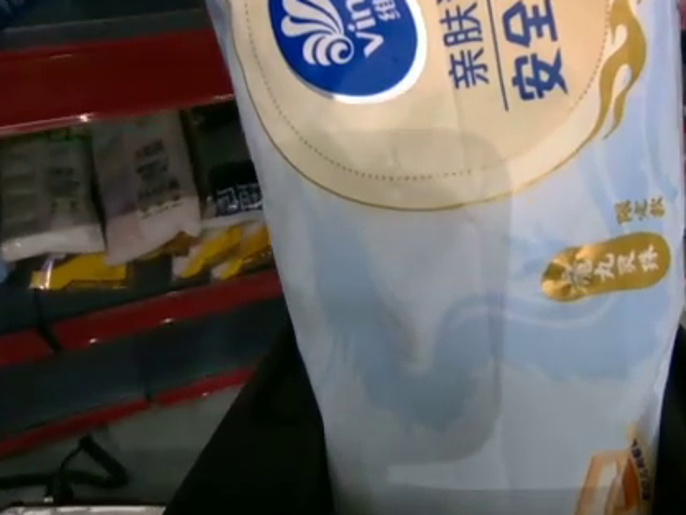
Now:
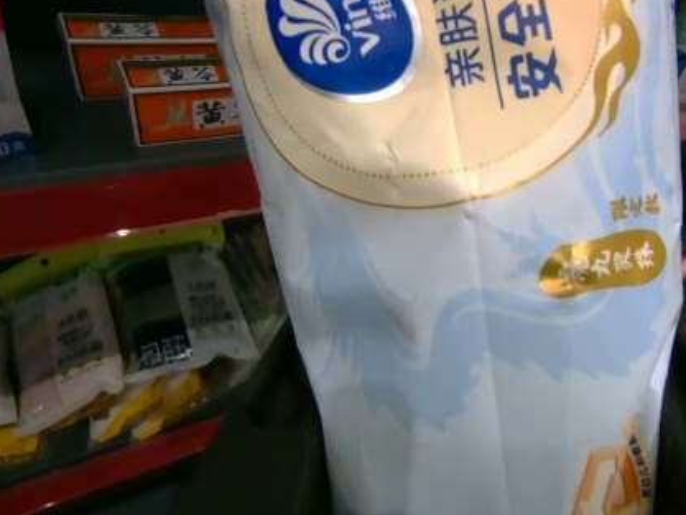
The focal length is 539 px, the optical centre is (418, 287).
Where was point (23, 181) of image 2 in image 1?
[62, 36]
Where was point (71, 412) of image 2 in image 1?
[153, 247]
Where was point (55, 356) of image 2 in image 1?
[134, 189]
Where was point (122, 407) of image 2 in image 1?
[201, 247]
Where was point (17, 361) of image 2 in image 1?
[100, 187]
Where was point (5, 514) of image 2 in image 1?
[104, 331]
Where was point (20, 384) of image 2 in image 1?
[105, 213]
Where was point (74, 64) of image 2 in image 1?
out of view
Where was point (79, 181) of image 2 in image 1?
[128, 39]
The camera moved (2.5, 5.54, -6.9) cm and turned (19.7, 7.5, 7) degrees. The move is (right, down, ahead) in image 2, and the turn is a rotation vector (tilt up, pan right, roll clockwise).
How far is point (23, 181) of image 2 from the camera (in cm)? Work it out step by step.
Match in image 1: (62, 36)
Lens distortion: small
Without the rotation = (62, 36) rotated by (-19.7, -7.5, -7) degrees = (-31, 272)
Parallax in y = 272 - 181 = 91 px
Pixels from centre = 272 - 287 = -15 px
Depth = (focal length × move down - pixels from centre × move ahead) / parallax = (539 × 5.54 - (-15) × (-6.9)) / 91 = (2986.06 - 103.5) / 91 = 2882.56 / 91 = 31.7 cm
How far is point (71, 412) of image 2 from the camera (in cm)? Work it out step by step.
Match in image 1: (153, 247)
Lens distortion: small
Without the rotation = (153, 247) rotated by (-19.7, -7.5, -7) degrees = (52, 483)
Parallax in y = 483 - 412 = 71 px
Pixels from centre = 483 - 287 = 196 px
Depth = (focal length × move down - pixels from centre × move ahead) / parallax = (539 × 5.54 - 196 × (-6.9)) / 71 = (2986.06 - (-1352.4)) / 71 = 4338.46 / 71 = 61.1 cm
